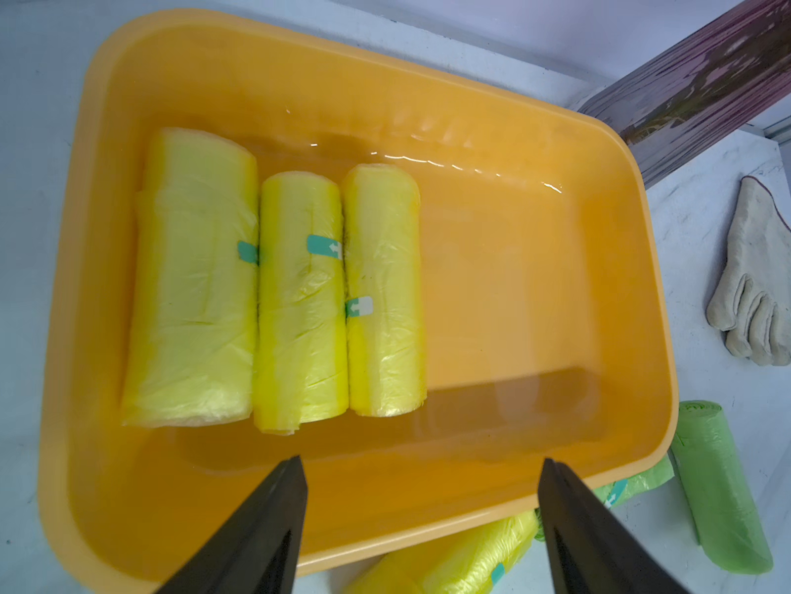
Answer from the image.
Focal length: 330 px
Question: what move, relative to the hand itself, reaches the green roll at pixel (721, 502)
Answer: right 256 mm; down 204 mm; forward 125 mm

Question: How far ahead of your fingertips is the yellow roll at pixel (187, 384), counting only the way the gripper faces?
Answer: 53 mm

Question: State whether the yellow roll at pixel (187, 384) appears left or right of the gripper.
Answer: left

